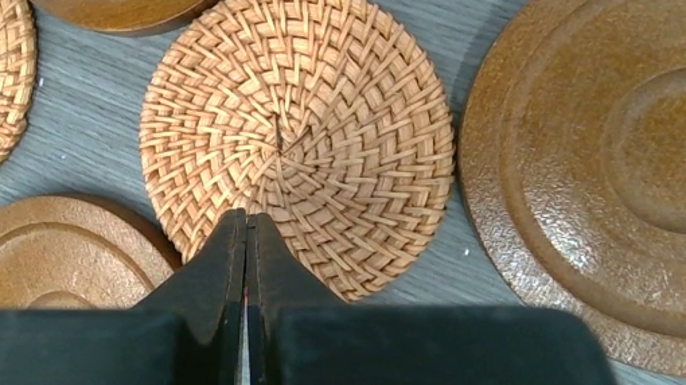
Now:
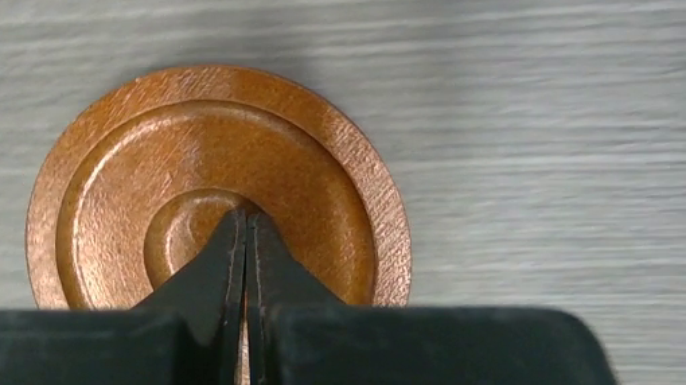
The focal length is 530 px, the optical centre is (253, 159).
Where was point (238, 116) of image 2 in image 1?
out of view
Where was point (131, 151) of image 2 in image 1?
out of view
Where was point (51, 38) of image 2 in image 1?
out of view
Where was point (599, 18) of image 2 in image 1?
out of view
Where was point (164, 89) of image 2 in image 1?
out of view
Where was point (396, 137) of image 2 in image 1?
out of view
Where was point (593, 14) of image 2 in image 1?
out of view
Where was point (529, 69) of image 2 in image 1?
out of view
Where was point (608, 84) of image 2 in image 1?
out of view
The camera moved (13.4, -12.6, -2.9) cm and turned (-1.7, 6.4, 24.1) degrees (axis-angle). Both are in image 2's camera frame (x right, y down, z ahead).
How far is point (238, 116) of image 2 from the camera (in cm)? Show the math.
Match in image 1: out of view, so can't triangulate
Estimated depth ≈ 14.9 cm
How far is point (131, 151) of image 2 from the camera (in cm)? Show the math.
Match in image 1: out of view, so can't triangulate
Estimated depth ≈ 15.5 cm
